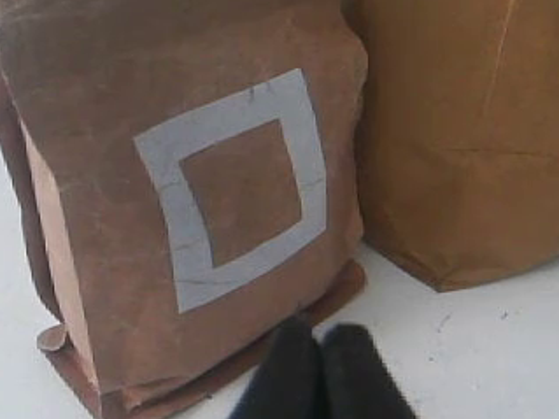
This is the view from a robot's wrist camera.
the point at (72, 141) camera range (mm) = 236
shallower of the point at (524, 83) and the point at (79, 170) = point at (79, 170)
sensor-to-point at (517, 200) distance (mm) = 343
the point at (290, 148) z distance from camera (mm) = 286
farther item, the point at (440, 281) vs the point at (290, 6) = point at (440, 281)
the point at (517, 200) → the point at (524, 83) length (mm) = 52
